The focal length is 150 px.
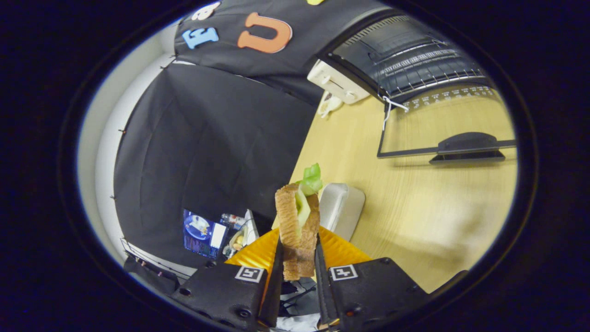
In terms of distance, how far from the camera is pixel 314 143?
0.529 metres

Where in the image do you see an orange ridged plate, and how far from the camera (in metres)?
(339,251), 0.089 metres

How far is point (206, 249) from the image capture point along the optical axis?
0.783 metres

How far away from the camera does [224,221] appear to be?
37.33 inches

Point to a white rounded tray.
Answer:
(341, 207)

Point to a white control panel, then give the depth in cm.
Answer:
(336, 81), 28.1 cm

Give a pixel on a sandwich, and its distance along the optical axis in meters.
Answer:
(297, 226), 0.105 meters

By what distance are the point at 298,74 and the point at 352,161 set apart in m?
0.632

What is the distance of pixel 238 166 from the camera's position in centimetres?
100.9

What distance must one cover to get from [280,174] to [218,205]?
55.6cm

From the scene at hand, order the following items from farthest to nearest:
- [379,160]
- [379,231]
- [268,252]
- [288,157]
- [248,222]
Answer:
[288,157], [248,222], [379,160], [379,231], [268,252]

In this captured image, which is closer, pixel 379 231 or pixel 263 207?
pixel 379 231

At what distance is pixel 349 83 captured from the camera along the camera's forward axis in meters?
0.270

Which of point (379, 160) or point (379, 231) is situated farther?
point (379, 160)

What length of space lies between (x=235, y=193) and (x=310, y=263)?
1062mm

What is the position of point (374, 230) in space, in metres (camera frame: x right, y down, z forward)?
(0.109, 0.096, 0.181)

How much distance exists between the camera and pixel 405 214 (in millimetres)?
150

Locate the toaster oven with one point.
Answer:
(405, 60)

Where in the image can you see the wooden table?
(415, 207)

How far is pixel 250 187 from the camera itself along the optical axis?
106.3 cm

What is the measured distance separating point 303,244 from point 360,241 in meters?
0.140

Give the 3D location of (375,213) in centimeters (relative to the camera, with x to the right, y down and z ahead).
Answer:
(11.4, 7.0, 19.5)

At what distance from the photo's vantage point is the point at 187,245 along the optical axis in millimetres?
741
